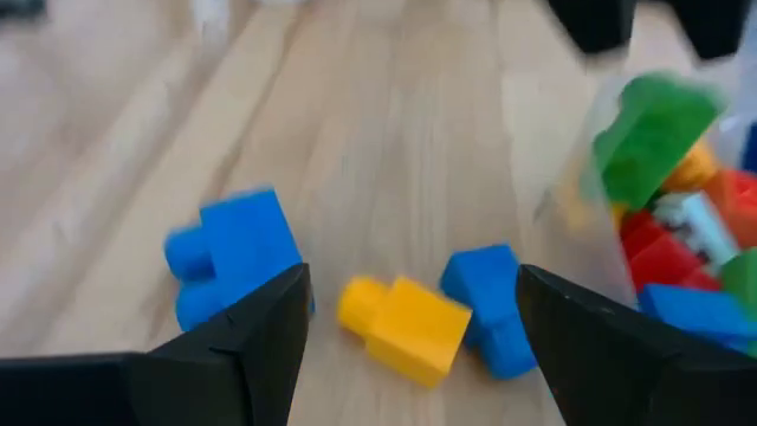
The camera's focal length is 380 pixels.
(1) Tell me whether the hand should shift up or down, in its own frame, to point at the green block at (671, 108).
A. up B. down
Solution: A
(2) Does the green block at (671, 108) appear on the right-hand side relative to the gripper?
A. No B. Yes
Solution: B
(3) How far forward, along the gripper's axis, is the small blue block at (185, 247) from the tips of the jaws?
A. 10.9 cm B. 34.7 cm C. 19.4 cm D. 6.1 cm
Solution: D
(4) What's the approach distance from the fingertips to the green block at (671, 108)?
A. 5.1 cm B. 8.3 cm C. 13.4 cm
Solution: B
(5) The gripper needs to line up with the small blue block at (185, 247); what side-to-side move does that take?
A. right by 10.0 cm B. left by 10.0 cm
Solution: B
